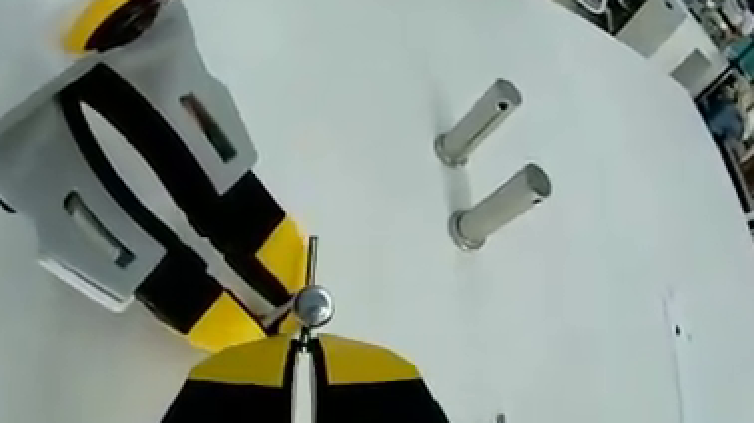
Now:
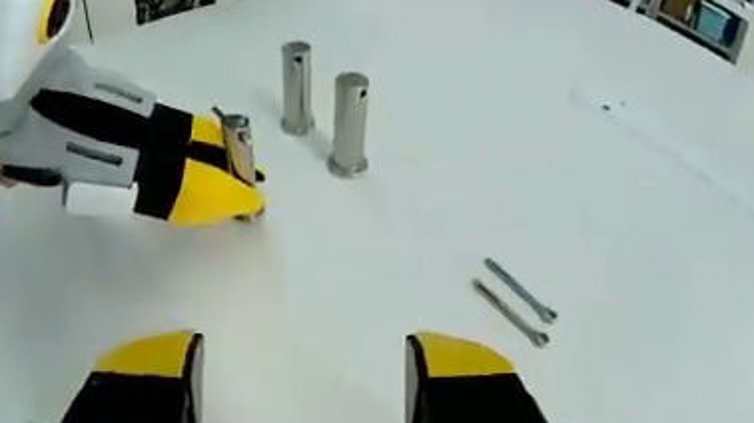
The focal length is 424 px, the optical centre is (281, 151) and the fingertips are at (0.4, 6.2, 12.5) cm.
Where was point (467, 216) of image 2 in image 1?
[517, 363]
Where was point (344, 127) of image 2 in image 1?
[493, 205]
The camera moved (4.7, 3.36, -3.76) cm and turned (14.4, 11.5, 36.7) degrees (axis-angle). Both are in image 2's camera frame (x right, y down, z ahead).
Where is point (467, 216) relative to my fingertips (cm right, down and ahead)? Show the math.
In image 1: (517, 363)
Lens distortion: large, but it mostly cancels out here
With the camera's turn undone = (517, 363) rotated by (-14.4, -11.5, -36.7) degrees = (547, 304)
Parallax in y = 304 - 216 = 88 px
Pixels from centre = 304 - 151 = 153 px
Depth = (focal length * move down - pixels from centre * move ahead) / parallax = (424 * 3.36 - 153 * (-3.76)) / 88 = (1424.64 - (-575.28)) / 88 = 1999.92 / 88 = 22.7 cm
Right of the camera ≈ 10.8 cm
Down from the camera ≈ 3.8 cm
From the fingertips = (right, down, depth) - fingertips = (10.8, 3.8, 22.7) - (0.4, 6.2, 12.5) = (10.4, -2.4, 10.2) cm
Would the fingertips close on that exact spot? no
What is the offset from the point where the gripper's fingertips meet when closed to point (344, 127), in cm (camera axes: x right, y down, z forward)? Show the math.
In image 1: (493, 205)
Lens distortion: too large to triangulate
Estimated depth ≈ 25.1 cm
Right of the camera = (x - centre x) * depth / focal length = (344 - 281) * 25.1 / 424 = 3.7 cm
Down from the camera = (y - centre y) * depth / focal length = (127 - 151) * 25.1 / 424 = -1.4 cm
From the fingertips = (right, down, depth) - fingertips = (3.7, -1.4, 25.1) - (0.4, 6.2, 12.5) = (3.3, -7.6, 12.6) cm
Would the fingertips close on that exact spot? no
